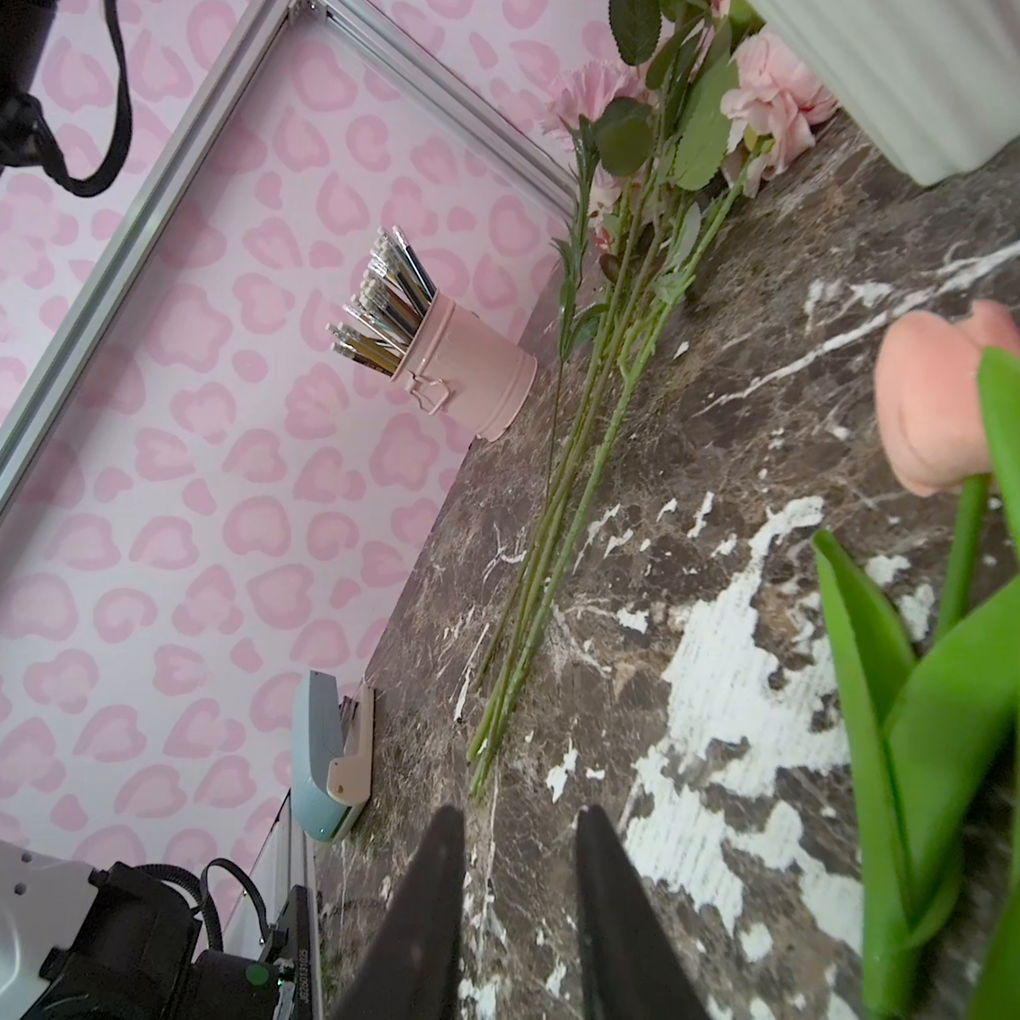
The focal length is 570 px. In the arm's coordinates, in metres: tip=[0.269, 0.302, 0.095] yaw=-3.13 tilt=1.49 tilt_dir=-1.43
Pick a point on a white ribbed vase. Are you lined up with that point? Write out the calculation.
White ribbed vase: pixel (947, 76)
Going straight down, the gripper lands at: (863, 964)
Gap right in the picture ≈ 0.153 m
Gap up in the picture ≈ 0.166 m
Picture right, in the arm's axes = (cos(yaw), sin(yaw)) = (cos(-3.13), sin(-3.13)) = (-1.000, -0.012)
Picture up, in the arm's axes = (-sin(yaw), cos(yaw)) = (0.012, -1.000)
Move = gap right × picture right + gap up × picture up = 0.153 × (-1.000, -0.012) + 0.166 × (0.012, -1.000) = (-0.151, -0.168) m
Target = tip + move = (0.269, 0.302) + (-0.151, -0.168) = (0.118, 0.134) m
Length of the move = √((-0.151)² + (-0.168)²) = 0.226 m
Lined up (within 0.02 m)? 0.226 ≥ 0.02, so no
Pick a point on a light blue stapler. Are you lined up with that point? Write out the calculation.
Light blue stapler: pixel (329, 728)
Going straight down, the gripper lands at: (863, 964)
Gap right in the picture ≈ -0.350 m
Gap up in the picture ≈ 0.242 m
Picture right, in the arm's axes = (cos(yaw), sin(yaw)) = (cos(-3.13), sin(-3.13)) = (-1.000, -0.012)
Picture up, in the arm's axes = (-sin(yaw), cos(yaw)) = (0.012, -1.000)
Move = gap right × picture right + gap up × picture up = -0.350 × (-1.000, -0.012) + 0.242 × (0.012, -1.000) = (0.353, -0.238) m
Target = tip + move = (0.269, 0.302) + (0.353, -0.238) = (0.622, 0.064) m
Length of the move = √(0.353² + (-0.238)²) = 0.426 m
Lined up (within 0.02 m)? 0.426 ≥ 0.02, so no
